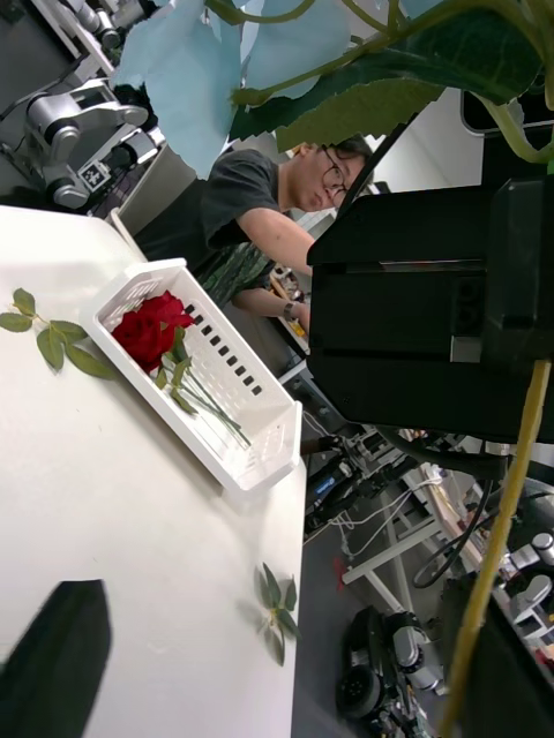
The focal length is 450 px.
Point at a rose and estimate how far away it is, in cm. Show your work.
Pixel: (144, 334)
Edges: (137, 310), (172, 345)
Size in the image = sqrt((172 - 137)**2 + (345 - 310)**2) = 49 px
Physical size ~ 7.0 cm
Distance = focal length * physical size / size in the image = 450 * 7.0 / 49 = 64.3 cm
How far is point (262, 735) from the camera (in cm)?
45.2
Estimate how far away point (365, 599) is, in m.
2.783
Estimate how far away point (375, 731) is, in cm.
192.3
